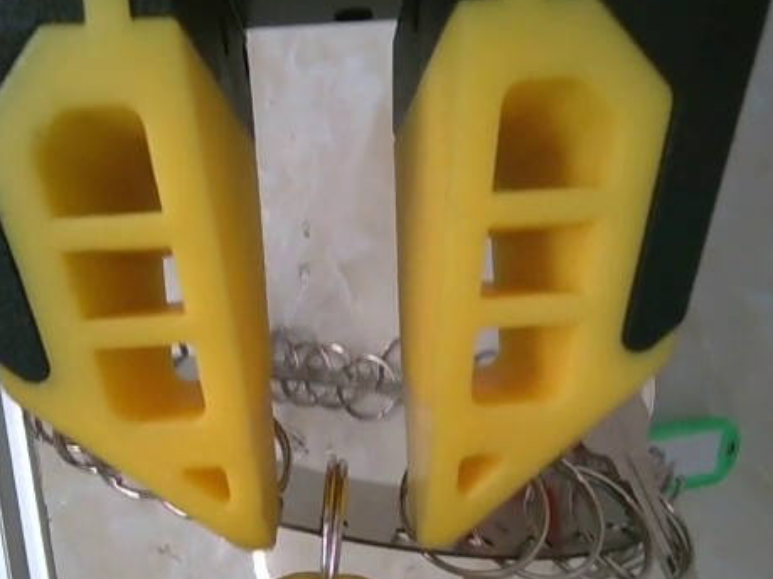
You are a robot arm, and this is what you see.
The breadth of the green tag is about 2 centimetres.
